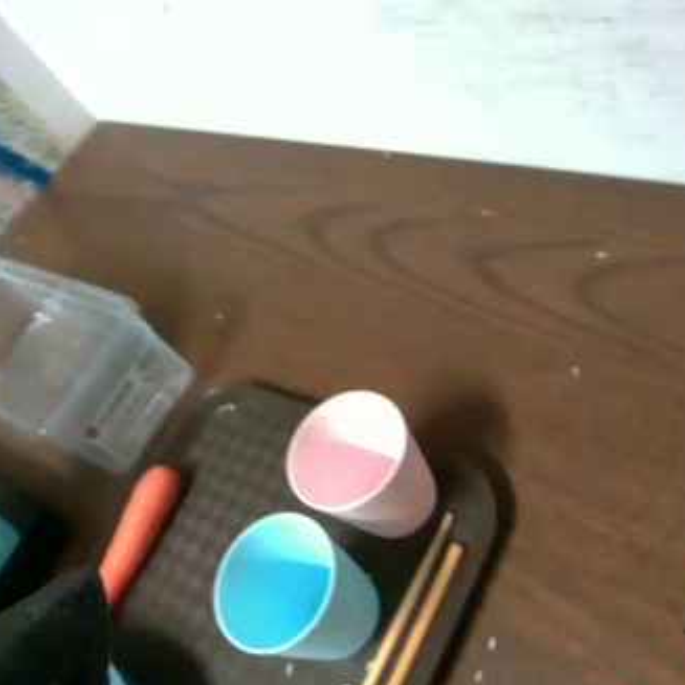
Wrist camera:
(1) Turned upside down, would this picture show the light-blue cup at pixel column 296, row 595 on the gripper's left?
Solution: no
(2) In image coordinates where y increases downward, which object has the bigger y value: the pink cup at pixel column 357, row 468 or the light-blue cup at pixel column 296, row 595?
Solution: the light-blue cup
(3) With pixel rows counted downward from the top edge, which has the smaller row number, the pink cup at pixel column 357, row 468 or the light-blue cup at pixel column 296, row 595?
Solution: the pink cup
